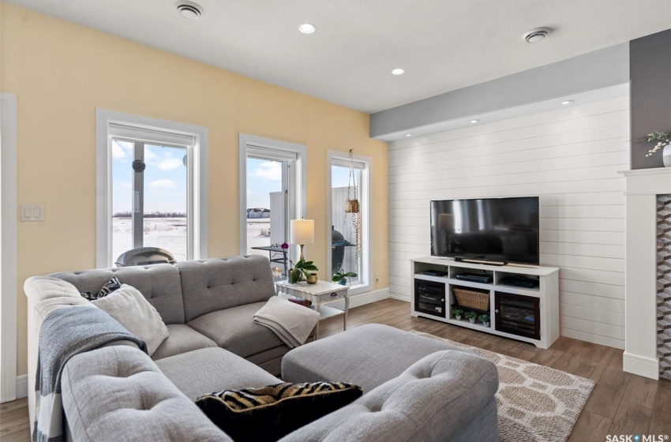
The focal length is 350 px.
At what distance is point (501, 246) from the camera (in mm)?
3773

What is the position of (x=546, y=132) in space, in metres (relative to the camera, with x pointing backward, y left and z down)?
(-3.71, -2.24, -0.94)

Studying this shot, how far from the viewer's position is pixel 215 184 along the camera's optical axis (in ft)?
11.0

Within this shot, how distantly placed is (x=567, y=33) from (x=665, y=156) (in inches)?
46.2

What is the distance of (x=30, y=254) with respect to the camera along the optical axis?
2.43 meters

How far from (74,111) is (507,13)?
3216mm

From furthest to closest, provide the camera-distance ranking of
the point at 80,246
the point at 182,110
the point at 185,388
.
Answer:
1. the point at 182,110
2. the point at 80,246
3. the point at 185,388

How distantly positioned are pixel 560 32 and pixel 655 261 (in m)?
1.88

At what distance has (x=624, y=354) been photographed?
2.77 meters

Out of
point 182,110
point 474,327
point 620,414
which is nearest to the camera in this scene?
point 620,414

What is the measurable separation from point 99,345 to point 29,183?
2.03 meters

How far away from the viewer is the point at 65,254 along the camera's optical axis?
8.44 feet

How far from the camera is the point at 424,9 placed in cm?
245

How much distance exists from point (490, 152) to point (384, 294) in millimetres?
2432

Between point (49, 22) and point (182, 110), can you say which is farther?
point (182, 110)

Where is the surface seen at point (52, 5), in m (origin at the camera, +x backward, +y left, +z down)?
(-2.38, 1.93, -1.46)

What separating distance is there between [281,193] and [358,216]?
129cm

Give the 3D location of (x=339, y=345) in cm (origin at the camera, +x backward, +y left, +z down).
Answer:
(-206, -3, 73)

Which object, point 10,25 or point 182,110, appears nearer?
point 10,25

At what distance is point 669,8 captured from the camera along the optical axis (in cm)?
241

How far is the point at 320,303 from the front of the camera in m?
3.17

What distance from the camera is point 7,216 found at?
2.33 metres

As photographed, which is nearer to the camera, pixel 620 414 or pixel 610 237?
pixel 620 414
